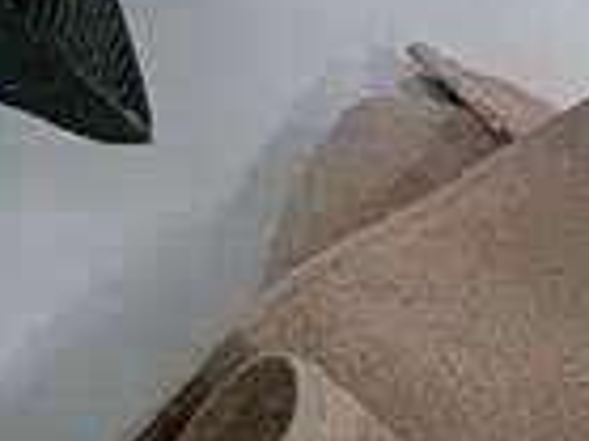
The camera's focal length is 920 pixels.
> Looking from the camera, how much further away is the point at (277,112) than the point at (523,252) (cm)? Round it.
Around 7 centimetres
> Quick one: depth of the point at (463,40) (cm)? Round it.
Around 44 centimetres
> What's the 3D distance the point at (52,426) to the point at (463,40) (cm)? Round it.
Around 27 centimetres
> depth check: the point at (353,188) vs the point at (52,426), which is farther
The point at (353,188)
> Distance of the point at (353,231) from the lens (cm)? Round it.
Around 32 centimetres
